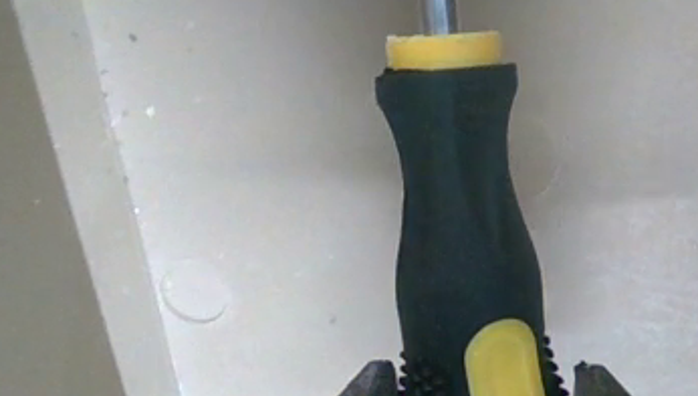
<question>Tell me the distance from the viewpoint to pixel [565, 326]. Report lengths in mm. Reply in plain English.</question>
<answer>Pixel [565, 326] is at a depth of 187 millimeters.</answer>
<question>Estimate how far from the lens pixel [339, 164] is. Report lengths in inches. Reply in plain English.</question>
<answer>Pixel [339, 164] appears at a camera distance of 7.3 inches.</answer>
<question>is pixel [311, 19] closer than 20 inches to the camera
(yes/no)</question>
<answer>yes</answer>
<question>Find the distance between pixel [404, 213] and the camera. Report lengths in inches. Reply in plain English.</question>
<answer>The camera sees pixel [404, 213] at a depth of 5.0 inches.</answer>
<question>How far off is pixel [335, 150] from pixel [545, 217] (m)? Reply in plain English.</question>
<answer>From pixel [545, 217] to pixel [335, 150] it is 0.046 meters.</answer>
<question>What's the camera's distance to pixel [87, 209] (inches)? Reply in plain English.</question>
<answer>Seen from the camera, pixel [87, 209] lies at a depth of 7.8 inches.</answer>
